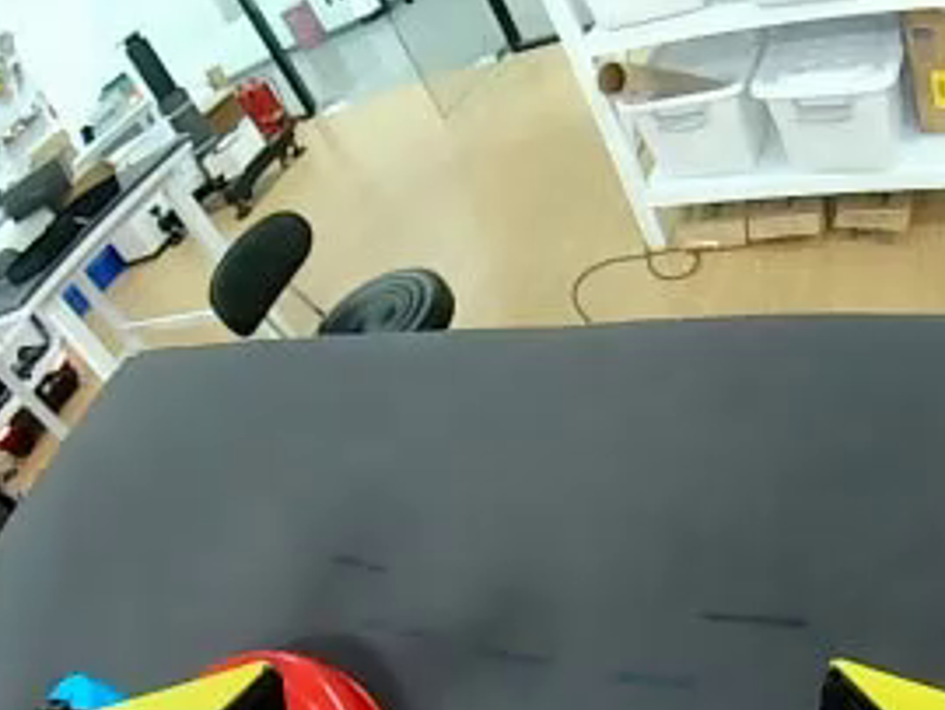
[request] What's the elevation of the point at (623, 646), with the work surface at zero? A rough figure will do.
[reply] It's 0 inches up.
